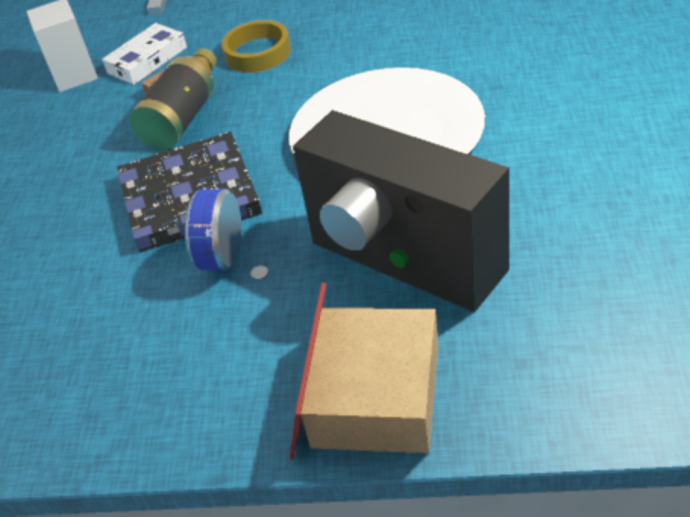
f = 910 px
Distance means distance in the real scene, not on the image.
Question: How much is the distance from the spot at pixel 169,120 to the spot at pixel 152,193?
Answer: 0.106 meters

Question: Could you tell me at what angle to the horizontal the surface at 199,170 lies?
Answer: 1°

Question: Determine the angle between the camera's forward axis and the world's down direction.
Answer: 46°

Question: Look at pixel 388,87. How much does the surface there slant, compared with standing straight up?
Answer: 74°

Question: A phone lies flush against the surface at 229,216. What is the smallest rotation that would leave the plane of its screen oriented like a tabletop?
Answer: 90°

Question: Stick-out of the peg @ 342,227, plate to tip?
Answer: 0.042 meters

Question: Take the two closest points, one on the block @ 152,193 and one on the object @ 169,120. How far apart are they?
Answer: 0.019 meters

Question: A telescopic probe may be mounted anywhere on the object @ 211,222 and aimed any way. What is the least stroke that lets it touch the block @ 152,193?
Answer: 0.011 meters

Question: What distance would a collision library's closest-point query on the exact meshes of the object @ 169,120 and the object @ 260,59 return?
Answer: 0.026 meters

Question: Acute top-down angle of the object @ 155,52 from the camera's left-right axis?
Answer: 50°

